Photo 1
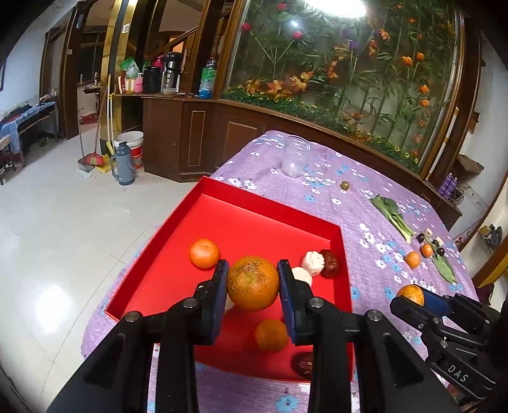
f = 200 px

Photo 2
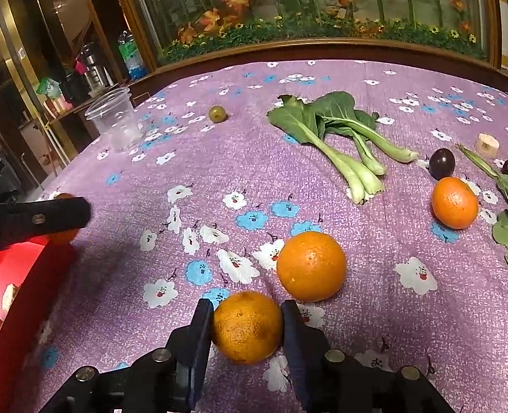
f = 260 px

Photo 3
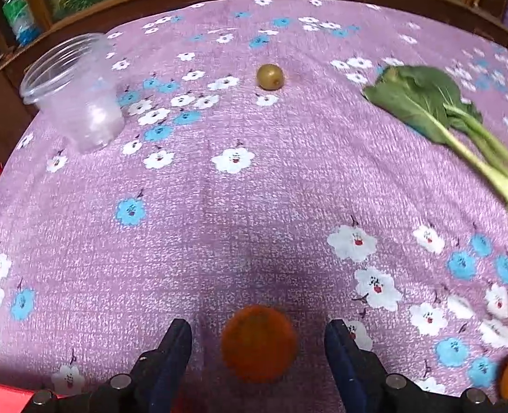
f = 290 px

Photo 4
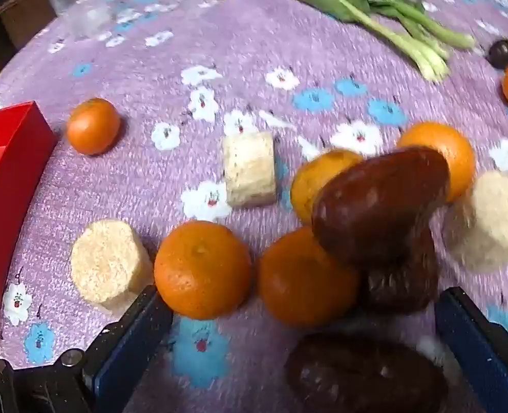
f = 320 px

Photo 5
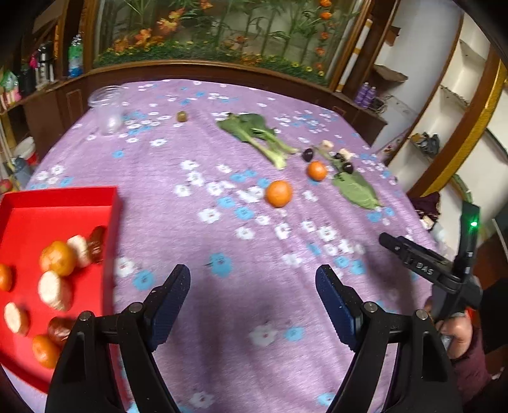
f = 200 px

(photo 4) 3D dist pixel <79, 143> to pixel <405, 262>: 169mm
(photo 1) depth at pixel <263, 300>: 99mm
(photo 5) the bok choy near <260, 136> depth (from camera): 373mm
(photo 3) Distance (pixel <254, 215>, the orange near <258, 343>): 79mm
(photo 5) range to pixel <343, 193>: 339mm
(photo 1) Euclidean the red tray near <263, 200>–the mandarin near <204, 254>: 133mm
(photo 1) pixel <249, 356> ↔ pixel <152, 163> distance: 1798mm
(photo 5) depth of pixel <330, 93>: 1207mm
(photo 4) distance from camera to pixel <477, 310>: 78mm
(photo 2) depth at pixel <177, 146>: 305mm
